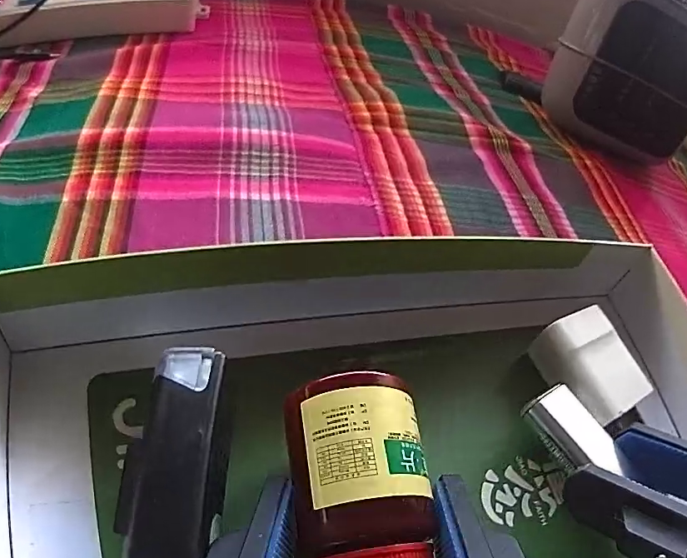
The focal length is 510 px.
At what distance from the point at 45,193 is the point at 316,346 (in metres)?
0.124

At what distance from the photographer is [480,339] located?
0.582 ft

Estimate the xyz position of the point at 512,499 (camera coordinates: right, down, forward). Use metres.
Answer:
(0.052, 0.066, 0.139)

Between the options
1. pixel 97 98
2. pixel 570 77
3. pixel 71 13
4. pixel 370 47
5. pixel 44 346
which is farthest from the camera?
pixel 370 47

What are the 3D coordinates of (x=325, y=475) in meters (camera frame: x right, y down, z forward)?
(-0.004, 0.040, 0.100)

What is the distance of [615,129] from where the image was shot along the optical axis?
1.007ft

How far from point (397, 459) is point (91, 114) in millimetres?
209

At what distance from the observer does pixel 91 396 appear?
131 millimetres

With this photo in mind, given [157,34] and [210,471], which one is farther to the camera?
[157,34]

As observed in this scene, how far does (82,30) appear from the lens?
268 millimetres

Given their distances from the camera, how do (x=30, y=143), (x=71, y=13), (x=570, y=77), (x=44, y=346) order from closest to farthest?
(x=44, y=346) < (x=30, y=143) < (x=71, y=13) < (x=570, y=77)

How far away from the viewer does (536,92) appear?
1.129ft

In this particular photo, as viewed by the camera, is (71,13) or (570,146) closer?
(71,13)

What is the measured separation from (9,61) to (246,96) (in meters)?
0.156

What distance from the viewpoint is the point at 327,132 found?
0.243 meters

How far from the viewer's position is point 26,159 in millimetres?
187

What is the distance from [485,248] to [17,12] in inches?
12.14

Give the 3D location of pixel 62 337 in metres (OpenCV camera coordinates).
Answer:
(-0.082, 0.014, 0.133)

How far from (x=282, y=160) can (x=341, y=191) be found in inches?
1.16

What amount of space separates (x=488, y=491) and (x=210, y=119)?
196 mm

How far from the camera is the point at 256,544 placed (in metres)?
0.084

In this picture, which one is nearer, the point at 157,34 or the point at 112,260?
the point at 112,260

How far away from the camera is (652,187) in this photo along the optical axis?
1.046ft
